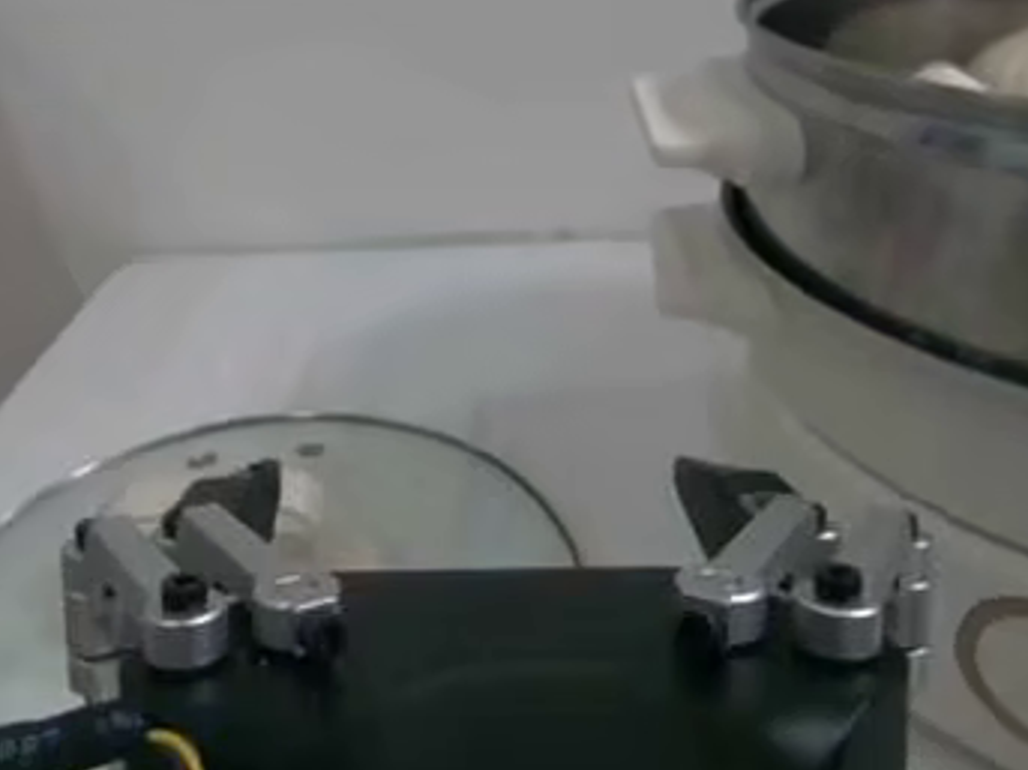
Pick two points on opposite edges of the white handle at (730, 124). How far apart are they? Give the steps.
True size ≈ 4.4 cm
Edge pixels: (647, 144), (790, 111)
Size in the image = sqrt((790 - 647)^2 + (144 - 111)^2) = 147 px
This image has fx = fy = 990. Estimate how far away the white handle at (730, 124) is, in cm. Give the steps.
Depth = focal length * true size / size in the image = 990 * 4.4 / 147 = 29.6 cm
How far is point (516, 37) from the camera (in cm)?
65.2
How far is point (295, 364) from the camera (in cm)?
57.8
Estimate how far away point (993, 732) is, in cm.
29.1
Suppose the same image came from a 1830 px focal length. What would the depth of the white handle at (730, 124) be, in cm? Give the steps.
Depth = focal length * true size / size in the image = 1830 * 4.4 / 147 = 54.8 cm
